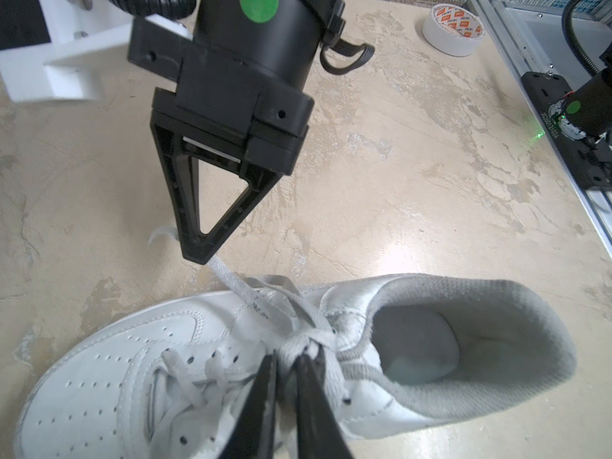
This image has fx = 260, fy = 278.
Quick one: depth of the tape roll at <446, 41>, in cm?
About 40.6 cm
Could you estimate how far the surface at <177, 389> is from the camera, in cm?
About 12.7 cm
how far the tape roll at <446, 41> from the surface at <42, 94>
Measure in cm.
About 49.9 cm
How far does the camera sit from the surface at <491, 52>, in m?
About 0.442 m
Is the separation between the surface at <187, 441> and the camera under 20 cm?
Yes
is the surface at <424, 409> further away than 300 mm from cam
No
